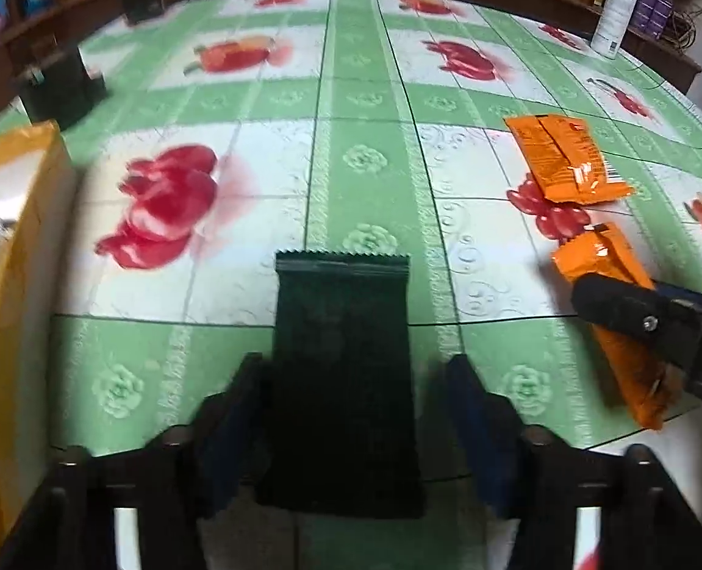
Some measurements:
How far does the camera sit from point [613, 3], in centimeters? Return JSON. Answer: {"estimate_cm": 32.4}
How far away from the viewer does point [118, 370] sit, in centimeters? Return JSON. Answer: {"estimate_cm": 12.3}
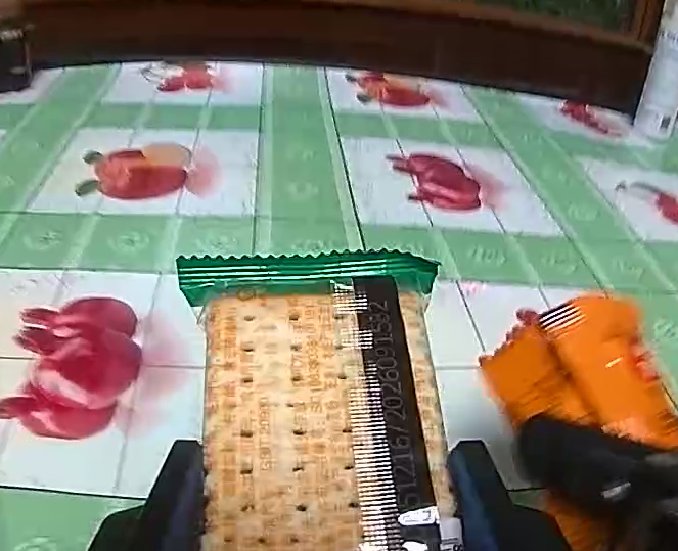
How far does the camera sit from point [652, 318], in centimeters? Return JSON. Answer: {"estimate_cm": 33.4}
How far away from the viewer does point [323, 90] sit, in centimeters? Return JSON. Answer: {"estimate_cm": 57.6}
